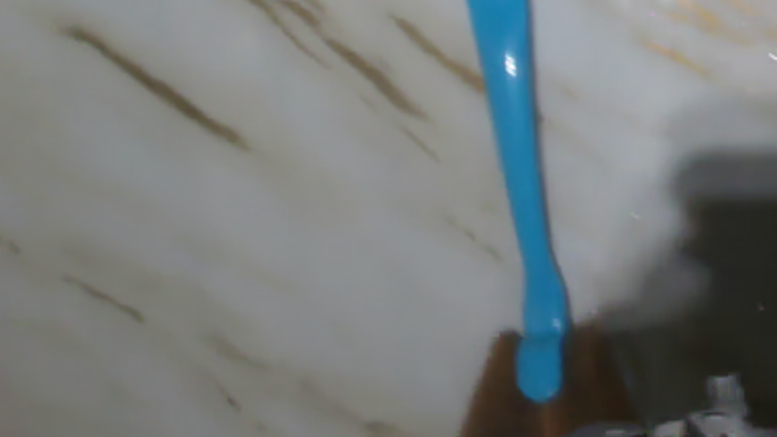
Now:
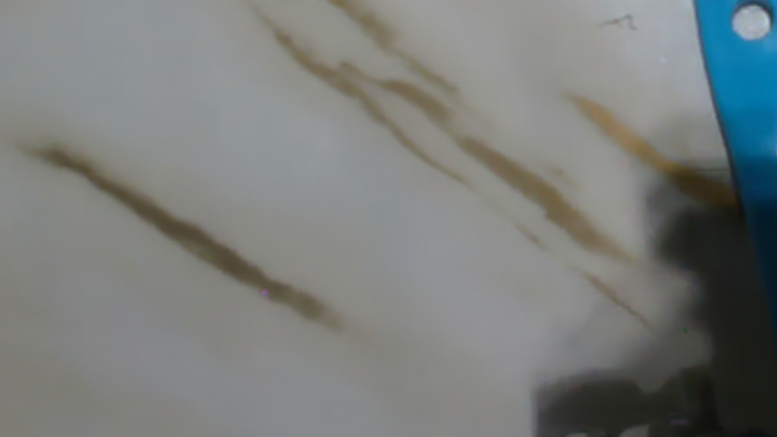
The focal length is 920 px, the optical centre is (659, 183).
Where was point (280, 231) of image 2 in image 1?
[215, 87]
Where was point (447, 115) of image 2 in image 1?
[318, 22]
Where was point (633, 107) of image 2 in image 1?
[429, 24]
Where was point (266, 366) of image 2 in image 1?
[204, 170]
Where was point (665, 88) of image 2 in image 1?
[449, 15]
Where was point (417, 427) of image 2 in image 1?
[295, 212]
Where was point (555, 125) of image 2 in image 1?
[383, 32]
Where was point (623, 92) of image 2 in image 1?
[423, 15]
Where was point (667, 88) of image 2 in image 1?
[450, 15]
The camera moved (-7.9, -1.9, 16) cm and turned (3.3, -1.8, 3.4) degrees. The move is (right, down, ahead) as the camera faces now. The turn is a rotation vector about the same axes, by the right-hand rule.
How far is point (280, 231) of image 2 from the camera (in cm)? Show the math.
Match in image 1: (215, 87)
Lens distortion: small
With the camera's turn undone = (215, 87) rotated by (-3.3, 1.8, -3.4) degrees = (248, 166)
Parallax in y = 166 − 231 = -65 px
Pixels from centre = 166 − 183 = -17 px
Depth = (focal length × move down − pixels from centre × move ahead) ÷ parallax = (920 × (-1.9) − (-17) × 16) ÷ (-65) = (-1748 − (-272)) ÷ (-65) = -1476 ÷ (-65) = 22.7 cm
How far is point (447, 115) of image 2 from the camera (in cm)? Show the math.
Match in image 1: (318, 22)
Lens distortion: small
With the camera's turn undone = (318, 22) rotated by (-3.3, 1.8, -3.4) degrees = (346, 97)
Parallax in x = 346 − 447 = -101 px
Pixels from centre = 346 − 659 = -313 px
Depth = (focal length × move right − pixels from centre × move ahead) ÷ parallax = (920 × (-7.9) − (-313) × 16) ÷ (-101) = (-7268 − (-5008)) ÷ (-101) = -2260 ÷ (-101) = 22.4 cm
